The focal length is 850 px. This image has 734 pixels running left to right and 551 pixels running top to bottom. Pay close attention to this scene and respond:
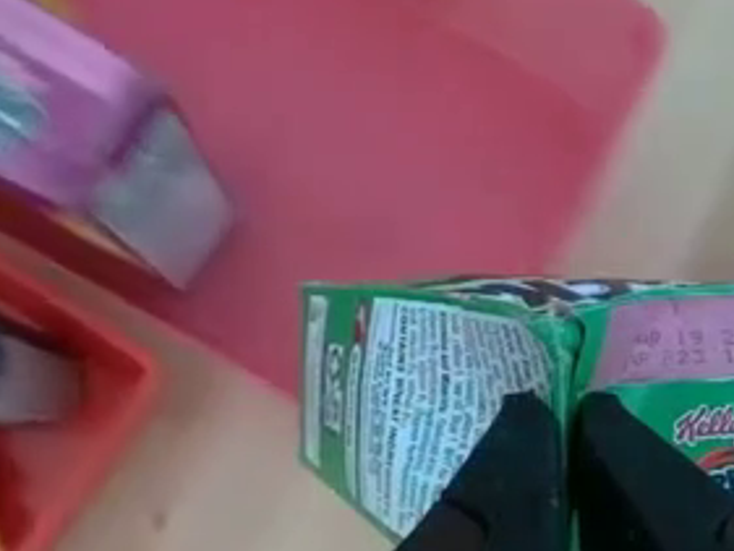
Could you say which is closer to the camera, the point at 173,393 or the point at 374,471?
the point at 374,471

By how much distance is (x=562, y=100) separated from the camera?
13.83 inches

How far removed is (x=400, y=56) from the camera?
36.4 cm

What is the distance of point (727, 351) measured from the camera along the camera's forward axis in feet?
0.364

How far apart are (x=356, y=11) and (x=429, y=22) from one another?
32mm

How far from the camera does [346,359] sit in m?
0.161

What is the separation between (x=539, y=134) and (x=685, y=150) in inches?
2.53

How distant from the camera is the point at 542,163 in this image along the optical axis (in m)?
0.350

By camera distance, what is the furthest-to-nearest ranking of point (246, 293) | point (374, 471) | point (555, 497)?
1. point (246, 293)
2. point (374, 471)
3. point (555, 497)

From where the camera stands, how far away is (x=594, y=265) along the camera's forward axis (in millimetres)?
339

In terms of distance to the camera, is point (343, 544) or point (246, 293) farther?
point (246, 293)

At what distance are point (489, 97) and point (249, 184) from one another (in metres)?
0.106

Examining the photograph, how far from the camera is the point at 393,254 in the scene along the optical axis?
0.342 meters

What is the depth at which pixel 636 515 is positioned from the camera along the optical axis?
0.236ft

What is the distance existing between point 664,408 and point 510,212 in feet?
0.790

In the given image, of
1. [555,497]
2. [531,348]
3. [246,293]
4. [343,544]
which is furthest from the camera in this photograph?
[246,293]

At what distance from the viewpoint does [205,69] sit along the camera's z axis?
36.3 cm

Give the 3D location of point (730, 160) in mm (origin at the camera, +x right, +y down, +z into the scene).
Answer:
(157, -50, 348)

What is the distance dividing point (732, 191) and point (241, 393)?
0.717ft

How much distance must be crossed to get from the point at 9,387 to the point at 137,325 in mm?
69

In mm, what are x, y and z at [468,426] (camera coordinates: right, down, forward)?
(14, 21, 117)

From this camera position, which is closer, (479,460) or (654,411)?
(479,460)

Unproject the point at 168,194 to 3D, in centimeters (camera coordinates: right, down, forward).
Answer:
(-5.8, -2.4, 26.3)
